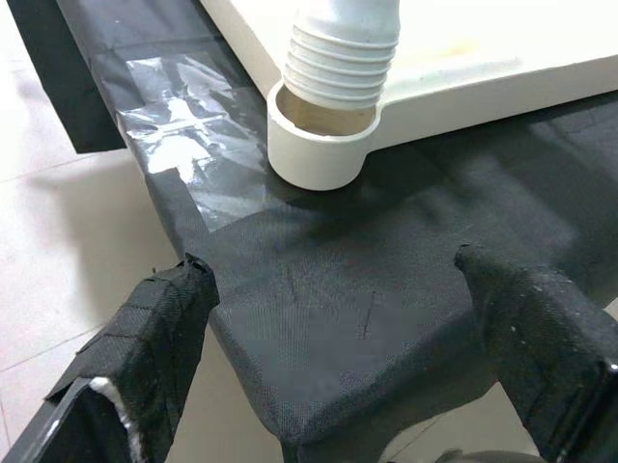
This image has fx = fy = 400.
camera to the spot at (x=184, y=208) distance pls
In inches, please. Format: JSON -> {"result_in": 8.3}
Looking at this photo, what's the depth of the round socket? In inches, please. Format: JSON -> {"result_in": 7.8}
